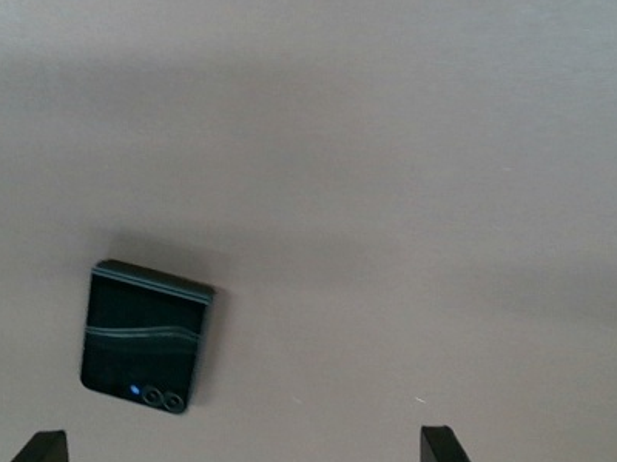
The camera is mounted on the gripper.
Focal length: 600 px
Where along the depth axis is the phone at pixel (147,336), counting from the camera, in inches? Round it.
14 inches.

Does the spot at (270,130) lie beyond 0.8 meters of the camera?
Nope.

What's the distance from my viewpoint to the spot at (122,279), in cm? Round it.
Roughly 34 centimeters from the viewpoint.

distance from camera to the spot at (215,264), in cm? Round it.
I'd say 34 centimeters.

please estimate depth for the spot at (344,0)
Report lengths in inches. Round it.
Around 12 inches.

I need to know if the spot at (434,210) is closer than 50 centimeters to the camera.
Yep.

